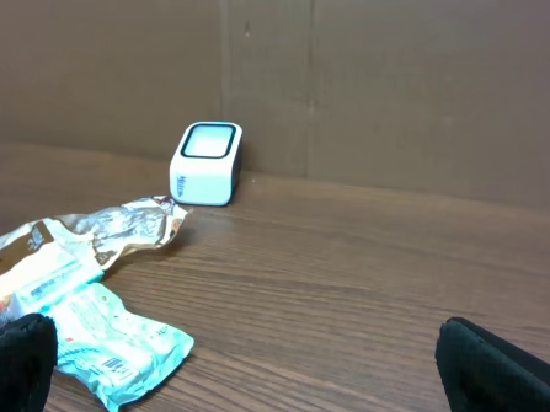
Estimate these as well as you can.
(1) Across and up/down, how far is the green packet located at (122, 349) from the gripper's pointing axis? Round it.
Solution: 10 centimeters left / 16 centimeters down.
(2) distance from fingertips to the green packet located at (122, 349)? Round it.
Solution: About 24 centimeters.
